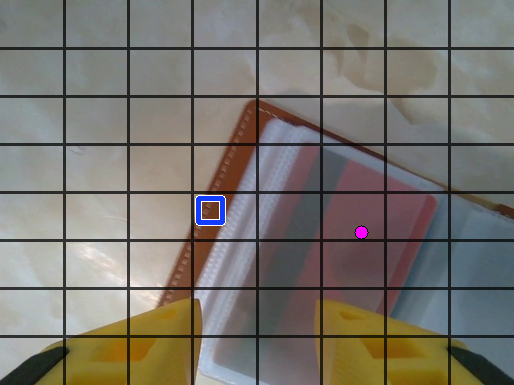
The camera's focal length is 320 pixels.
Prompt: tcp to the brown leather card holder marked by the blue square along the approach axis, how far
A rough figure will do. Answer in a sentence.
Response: Moving straight along its axis, the tool tip reaches the level of the brown leather card holder marked by the blue square after 4 cm.

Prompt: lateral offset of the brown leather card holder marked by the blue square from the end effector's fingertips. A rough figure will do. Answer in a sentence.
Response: Measured left/right from the fingertips, the brown leather card holder marked by the blue square sits 2 cm left.

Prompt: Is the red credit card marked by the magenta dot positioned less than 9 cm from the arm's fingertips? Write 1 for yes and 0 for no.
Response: 1

